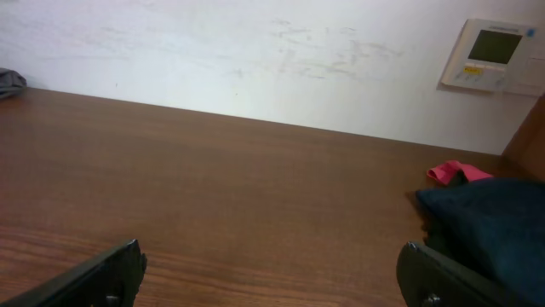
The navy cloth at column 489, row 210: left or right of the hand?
Right.
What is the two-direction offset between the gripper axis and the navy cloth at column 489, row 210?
11.2 inches to the right; 5.7 inches down.
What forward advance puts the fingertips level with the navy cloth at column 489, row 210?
8.8 inches.
